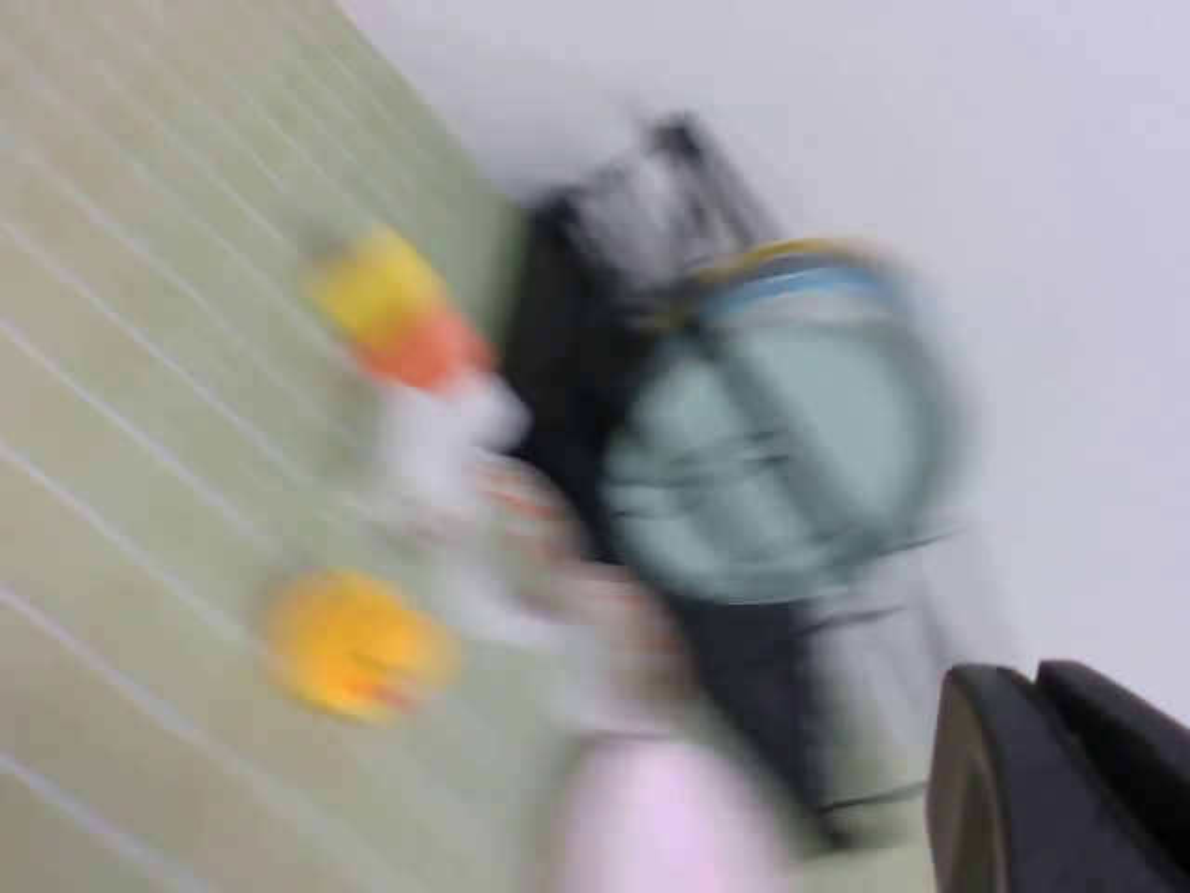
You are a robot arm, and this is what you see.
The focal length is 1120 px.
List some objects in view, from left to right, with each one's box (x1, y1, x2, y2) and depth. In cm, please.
- yellow and orange object: [266, 569, 457, 722], 36.5 cm
- yellow and orange object: [311, 231, 493, 391], 49.0 cm
- pink object: [547, 739, 794, 893], 51.7 cm

